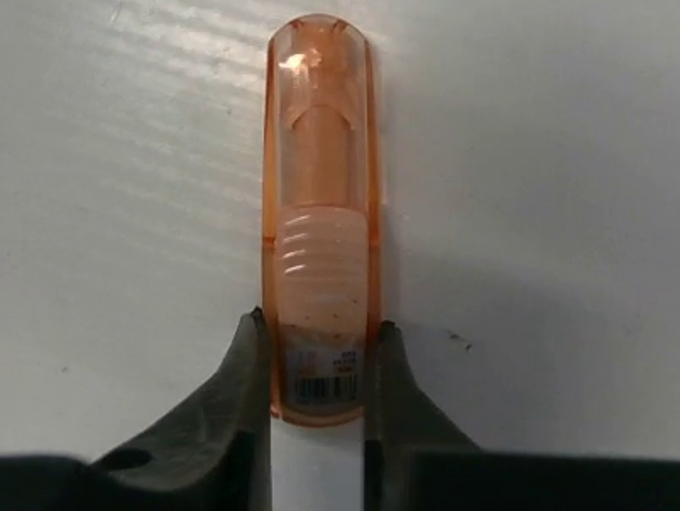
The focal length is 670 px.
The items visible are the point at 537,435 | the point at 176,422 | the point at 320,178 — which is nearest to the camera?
the point at 176,422

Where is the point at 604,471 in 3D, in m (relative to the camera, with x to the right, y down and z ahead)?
(0.014, 0.011, 0.034)

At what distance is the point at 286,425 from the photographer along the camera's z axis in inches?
6.19

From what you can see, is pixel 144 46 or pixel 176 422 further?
pixel 144 46

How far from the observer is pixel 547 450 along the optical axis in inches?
6.00

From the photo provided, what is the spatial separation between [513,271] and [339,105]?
0.171 feet

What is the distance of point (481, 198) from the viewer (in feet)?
0.464

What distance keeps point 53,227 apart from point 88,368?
34 mm

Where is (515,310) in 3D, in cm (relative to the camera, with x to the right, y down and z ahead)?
(3.9, 1.2, 14.6)

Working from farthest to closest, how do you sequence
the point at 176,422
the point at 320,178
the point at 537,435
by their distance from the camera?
1. the point at 537,435
2. the point at 320,178
3. the point at 176,422

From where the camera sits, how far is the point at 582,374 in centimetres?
14.8

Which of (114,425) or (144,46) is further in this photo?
(114,425)

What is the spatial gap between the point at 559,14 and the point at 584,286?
0.188 feet

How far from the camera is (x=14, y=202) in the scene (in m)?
0.151

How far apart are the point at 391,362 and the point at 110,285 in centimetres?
7.2

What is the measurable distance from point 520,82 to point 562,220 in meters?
0.031

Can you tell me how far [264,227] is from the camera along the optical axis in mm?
141

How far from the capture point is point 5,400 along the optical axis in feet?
0.534

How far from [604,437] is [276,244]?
0.285ft

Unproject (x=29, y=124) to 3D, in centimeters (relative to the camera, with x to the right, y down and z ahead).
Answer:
(-6.9, -2.9, 14.7)

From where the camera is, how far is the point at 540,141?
0.451 feet

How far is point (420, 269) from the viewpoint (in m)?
0.146

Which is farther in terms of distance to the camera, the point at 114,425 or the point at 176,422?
the point at 114,425
